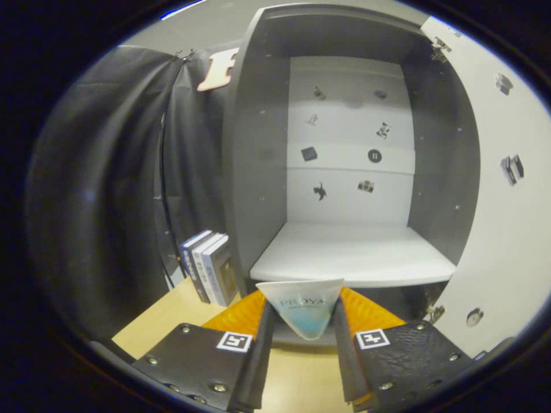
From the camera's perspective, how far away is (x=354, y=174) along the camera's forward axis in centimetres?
44.3

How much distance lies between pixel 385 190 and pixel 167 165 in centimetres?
86.1

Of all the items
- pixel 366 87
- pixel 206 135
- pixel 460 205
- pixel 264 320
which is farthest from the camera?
pixel 206 135

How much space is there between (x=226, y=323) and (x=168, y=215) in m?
0.86

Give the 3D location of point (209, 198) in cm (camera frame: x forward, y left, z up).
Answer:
(76.4, 28.2, 3.9)

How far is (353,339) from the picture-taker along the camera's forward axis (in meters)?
0.06

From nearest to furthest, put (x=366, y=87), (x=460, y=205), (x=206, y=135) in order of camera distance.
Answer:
(x=460, y=205)
(x=366, y=87)
(x=206, y=135)

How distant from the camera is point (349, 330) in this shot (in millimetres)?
72

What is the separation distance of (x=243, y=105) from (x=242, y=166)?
100 mm

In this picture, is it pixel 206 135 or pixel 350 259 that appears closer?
pixel 350 259

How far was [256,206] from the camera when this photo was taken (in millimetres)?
297

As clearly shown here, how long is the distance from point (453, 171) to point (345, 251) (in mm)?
271

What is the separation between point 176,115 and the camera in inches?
27.33

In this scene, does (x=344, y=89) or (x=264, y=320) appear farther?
(x=344, y=89)

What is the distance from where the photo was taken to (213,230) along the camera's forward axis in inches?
31.45

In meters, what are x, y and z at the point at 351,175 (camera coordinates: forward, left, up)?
(0.446, -0.191, 0.094)

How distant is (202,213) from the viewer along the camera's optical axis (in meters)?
0.79

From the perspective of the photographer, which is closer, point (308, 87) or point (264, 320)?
point (264, 320)

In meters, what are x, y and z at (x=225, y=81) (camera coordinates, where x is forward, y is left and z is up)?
(0.605, 0.238, 0.600)

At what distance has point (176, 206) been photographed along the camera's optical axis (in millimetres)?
782

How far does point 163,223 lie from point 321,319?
90.2 cm

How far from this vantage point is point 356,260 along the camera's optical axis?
10.95 inches

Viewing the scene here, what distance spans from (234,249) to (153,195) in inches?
28.94
